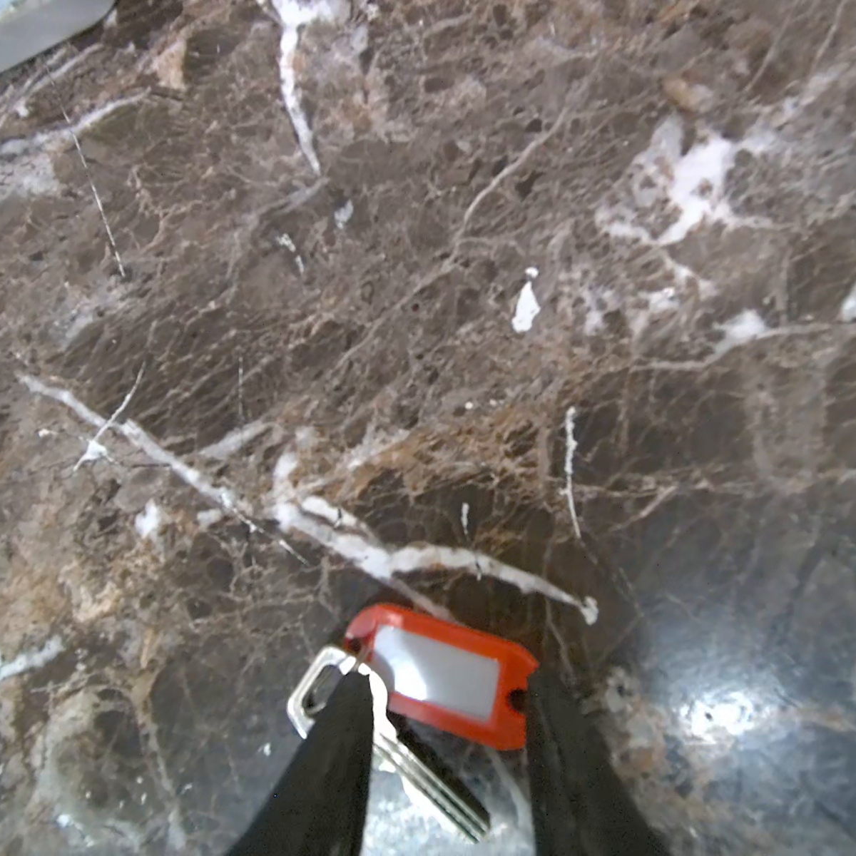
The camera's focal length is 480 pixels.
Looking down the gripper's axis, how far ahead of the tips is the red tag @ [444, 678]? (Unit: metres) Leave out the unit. 0.011
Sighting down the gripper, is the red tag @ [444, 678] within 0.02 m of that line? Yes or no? yes
